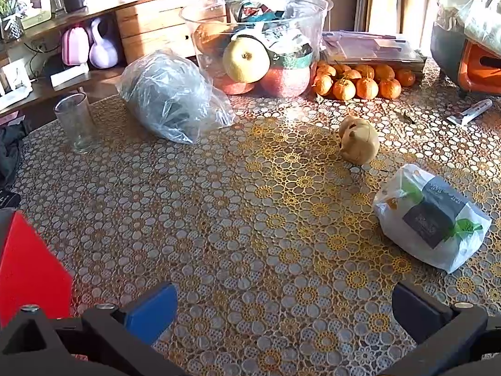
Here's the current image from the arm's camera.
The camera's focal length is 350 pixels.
To reach the yellow apple, the tan plush toy would have to move horizontally in the image, toward the left.
Looking at the image, the tan plush toy is positioned relative to the yellow apple in this vertical direction: down.
